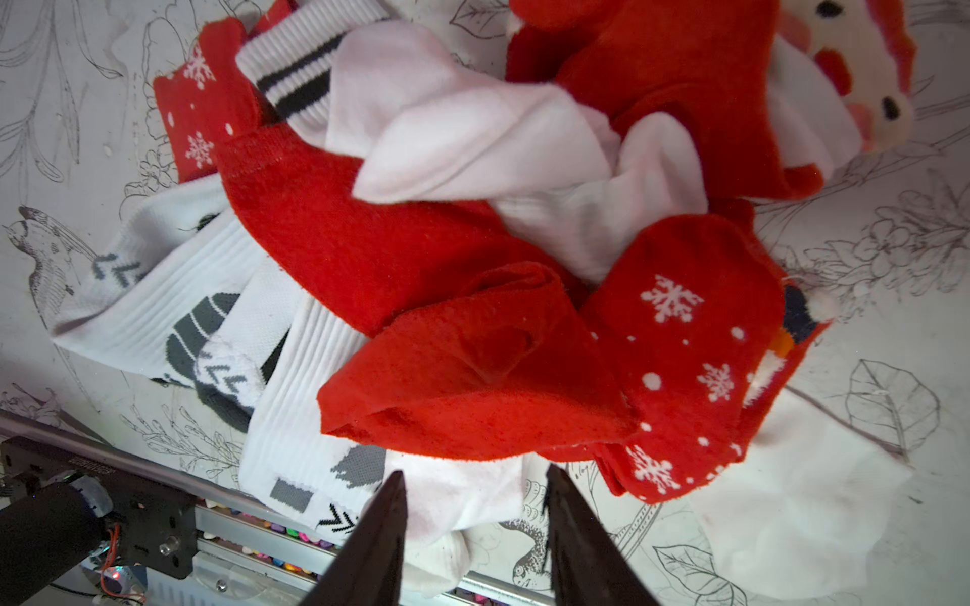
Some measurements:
Operator: After rotating the image 360 degrees, does the white black-striped sock at (284, 61) appear to the left of the plain red soft fabric sock at (678, 57)?
Robot: Yes.
Operator: If x runs from the photo's left edge rightward, is the white black-striped sock at (284, 61)'s x minus the plain red soft fabric sock at (678, 57)'s x positive?
Robot: No.
